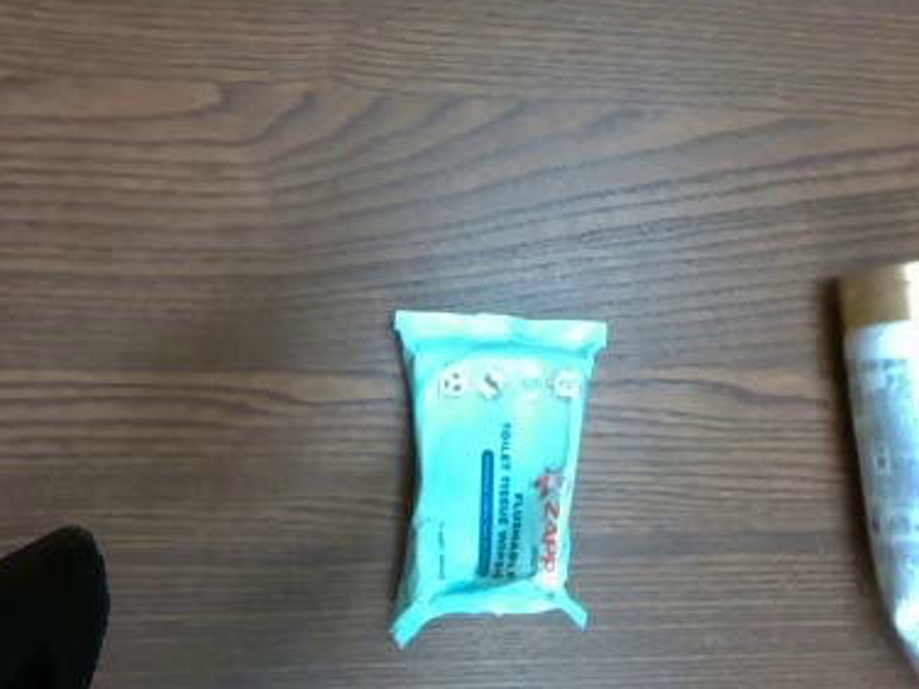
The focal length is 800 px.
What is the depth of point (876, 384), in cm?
33.1
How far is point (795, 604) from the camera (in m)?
0.35
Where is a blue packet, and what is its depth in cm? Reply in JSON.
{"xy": [494, 365], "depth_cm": 32.0}
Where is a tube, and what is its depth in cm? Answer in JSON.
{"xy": [912, 389], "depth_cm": 32.3}
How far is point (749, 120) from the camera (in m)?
0.37
